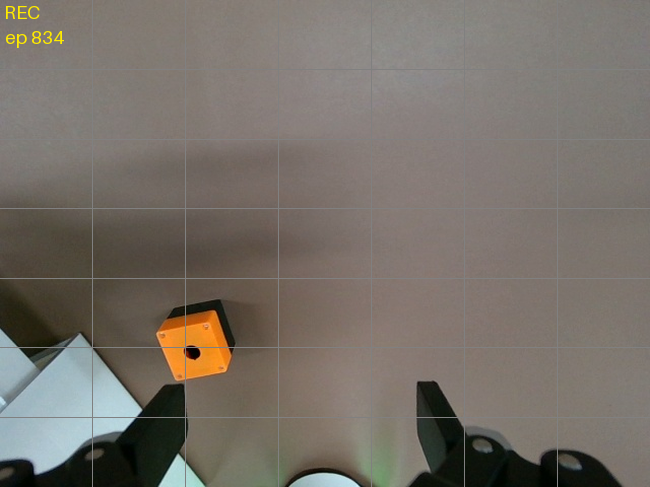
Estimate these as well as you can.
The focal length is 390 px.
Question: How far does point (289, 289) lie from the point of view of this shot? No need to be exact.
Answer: Depth: 0.55 metres.

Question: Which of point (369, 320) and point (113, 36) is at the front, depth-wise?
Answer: It looks like point (113, 36) is nearer.

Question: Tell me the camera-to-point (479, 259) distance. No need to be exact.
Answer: That's 0.54 metres.

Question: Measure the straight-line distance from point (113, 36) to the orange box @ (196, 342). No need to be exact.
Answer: approx 0.37 metres

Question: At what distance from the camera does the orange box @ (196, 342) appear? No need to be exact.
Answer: Maybe 0.51 metres.

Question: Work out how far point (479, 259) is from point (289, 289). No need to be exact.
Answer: Roughly 0.27 metres.

